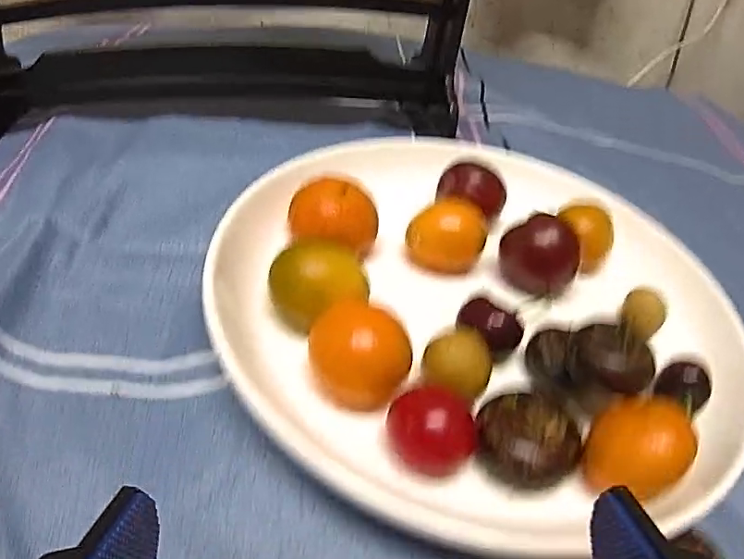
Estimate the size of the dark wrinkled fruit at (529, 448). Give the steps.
Physical size ~ 3.4 cm
Edges: (529, 392), (529, 489)
Size in the image = 489 - 392 = 97 px
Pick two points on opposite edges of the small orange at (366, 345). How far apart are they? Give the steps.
Physical size ~ 3.6 cm
Edges: (323, 389), (395, 317)
Size in the image = sqrt((395 - 323)**2 + (389 - 317)**2) = 102 px
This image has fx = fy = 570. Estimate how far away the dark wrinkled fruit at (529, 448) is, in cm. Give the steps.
Depth = focal length * physical size / size in the image = 570 * 3.4 / 97 = 20.0 cm
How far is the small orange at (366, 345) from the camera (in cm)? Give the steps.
Depth = focal length * physical size / size in the image = 570 * 3.6 / 102 = 20.1 cm
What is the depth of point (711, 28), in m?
0.92
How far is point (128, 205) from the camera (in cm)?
29.6
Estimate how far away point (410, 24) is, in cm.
95.5
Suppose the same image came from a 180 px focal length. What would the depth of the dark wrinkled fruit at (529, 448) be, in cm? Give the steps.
Depth = focal length * physical size / size in the image = 180 * 3.4 / 97 = 6.3 cm
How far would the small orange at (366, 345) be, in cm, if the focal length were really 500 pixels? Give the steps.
Depth = focal length * physical size / size in the image = 500 * 3.6 / 102 = 17.6 cm
